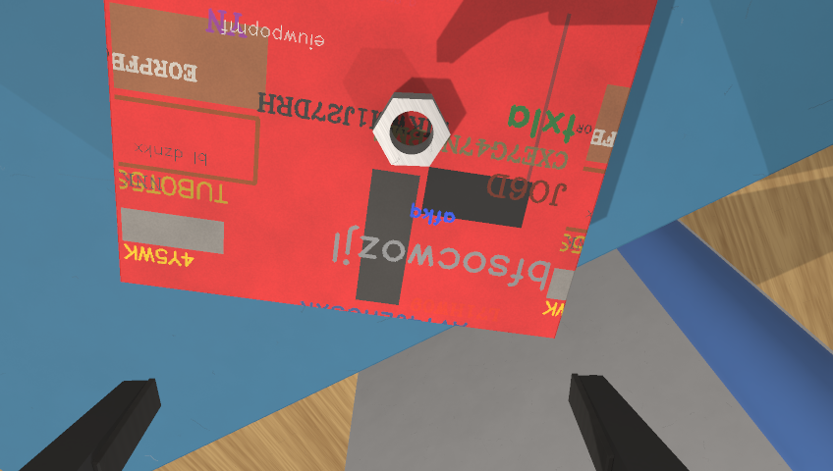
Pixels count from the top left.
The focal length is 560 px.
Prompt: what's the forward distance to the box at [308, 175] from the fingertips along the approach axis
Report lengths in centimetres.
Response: 13.0 centimetres

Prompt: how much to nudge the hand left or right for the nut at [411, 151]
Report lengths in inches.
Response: 0.4 inches right

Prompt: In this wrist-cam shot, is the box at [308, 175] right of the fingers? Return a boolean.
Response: false

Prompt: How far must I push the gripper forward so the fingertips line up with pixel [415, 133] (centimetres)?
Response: 12.9 centimetres

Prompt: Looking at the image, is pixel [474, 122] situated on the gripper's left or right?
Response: right

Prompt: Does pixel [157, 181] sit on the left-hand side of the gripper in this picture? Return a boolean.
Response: true

